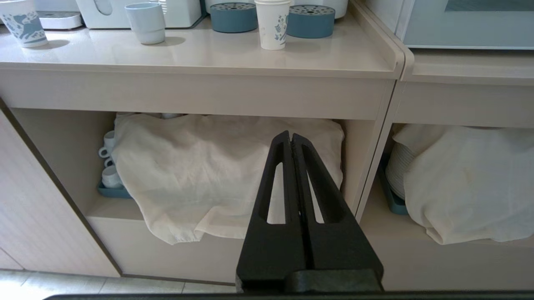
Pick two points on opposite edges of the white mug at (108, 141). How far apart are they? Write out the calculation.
Actual size ~ 10.1 cm
Edges: (102, 157), (113, 130)
Apparent size = sqrt((113 - 102)**2 + (157 - 130)**2) = 29 px
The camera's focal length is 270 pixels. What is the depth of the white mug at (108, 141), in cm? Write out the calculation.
Distance = focal length * actual size / apparent size = 270 * 10.1 / 29 = 94.0 cm
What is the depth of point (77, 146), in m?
0.815
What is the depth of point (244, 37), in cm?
64.6
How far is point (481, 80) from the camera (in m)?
0.469
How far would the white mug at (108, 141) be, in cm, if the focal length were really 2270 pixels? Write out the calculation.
Distance = focal length * actual size / apparent size = 2270 * 10.1 / 29 = 790.6 cm
